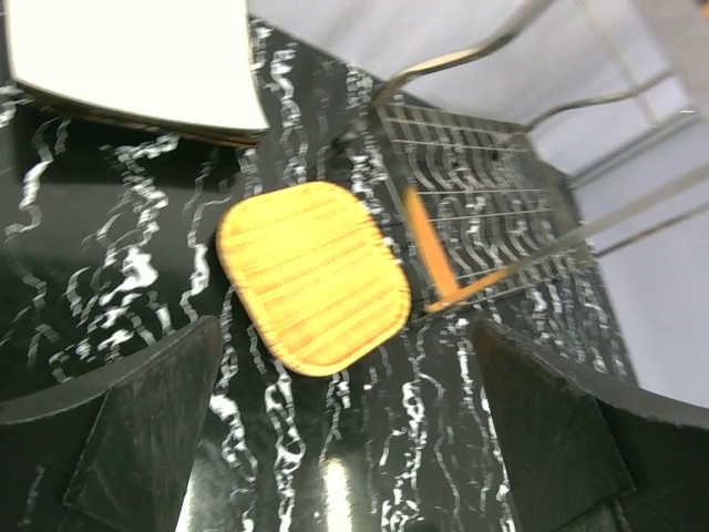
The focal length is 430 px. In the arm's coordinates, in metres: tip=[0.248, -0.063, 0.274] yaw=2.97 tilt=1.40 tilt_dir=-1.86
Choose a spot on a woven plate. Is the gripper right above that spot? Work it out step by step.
Woven plate: pixel (316, 276)
Spot straight below the gripper: (172, 425)
Offset right in the image ≈ 0.112 m
Offset up in the image ≈ 0.158 m
Image right, in the arm's axes = (cos(yaw), sin(yaw)) = (cos(2.97), sin(2.97)) = (-0.985, 0.171)
Image up, in the arm's axes = (-sin(yaw), cos(yaw)) = (-0.171, -0.985)
Move = offset right * image right + offset up * image up = 0.112 * (-0.985, 0.171) + 0.158 * (-0.171, -0.985) = (-0.137, -0.136) m
Goal = tip + move = (0.248, -0.063) + (-0.137, -0.136) = (0.111, -0.199) m
Distance to move = sqrt((-0.137)^2 + (-0.136)^2) = 0.193 m
Lined up (within 0.02 m)? 0.193 >= 0.02, so no
